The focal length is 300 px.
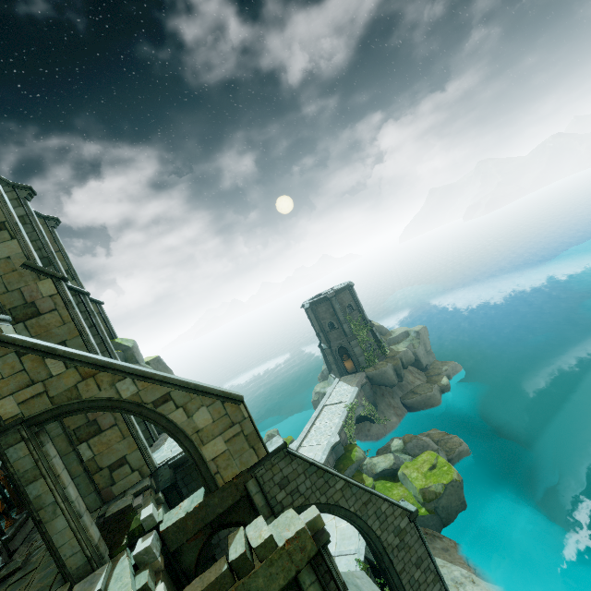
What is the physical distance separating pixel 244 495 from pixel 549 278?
73.4 meters

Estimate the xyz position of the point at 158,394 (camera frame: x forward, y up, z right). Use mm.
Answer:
(9531, -3202, -4423)

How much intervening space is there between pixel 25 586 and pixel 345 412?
72.7 ft

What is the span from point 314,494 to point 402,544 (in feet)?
15.9

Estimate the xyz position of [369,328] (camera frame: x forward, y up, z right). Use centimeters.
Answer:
(3566, -396, 897)

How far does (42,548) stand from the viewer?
1072 centimetres

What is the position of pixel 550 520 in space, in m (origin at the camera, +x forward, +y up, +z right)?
(19.98, -15.21, 17.27)

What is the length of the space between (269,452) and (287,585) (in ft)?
14.0

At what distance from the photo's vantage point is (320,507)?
11219 millimetres

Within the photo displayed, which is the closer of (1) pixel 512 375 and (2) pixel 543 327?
(1) pixel 512 375

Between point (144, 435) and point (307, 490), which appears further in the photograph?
point (144, 435)

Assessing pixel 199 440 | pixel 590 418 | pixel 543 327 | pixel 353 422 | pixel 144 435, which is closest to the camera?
pixel 199 440

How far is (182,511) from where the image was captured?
31.4ft

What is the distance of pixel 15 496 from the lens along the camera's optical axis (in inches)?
512

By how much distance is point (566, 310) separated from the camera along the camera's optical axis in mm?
47188

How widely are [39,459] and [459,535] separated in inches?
906

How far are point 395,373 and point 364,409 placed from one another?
6.30 metres

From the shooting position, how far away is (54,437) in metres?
11.5

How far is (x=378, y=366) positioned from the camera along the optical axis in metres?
32.9

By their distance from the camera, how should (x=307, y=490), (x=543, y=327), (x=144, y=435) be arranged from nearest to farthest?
1. (x=307, y=490)
2. (x=144, y=435)
3. (x=543, y=327)

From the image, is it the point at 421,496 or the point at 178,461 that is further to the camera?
the point at 421,496

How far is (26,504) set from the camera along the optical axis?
26.2ft

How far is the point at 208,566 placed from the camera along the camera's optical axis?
41.7ft
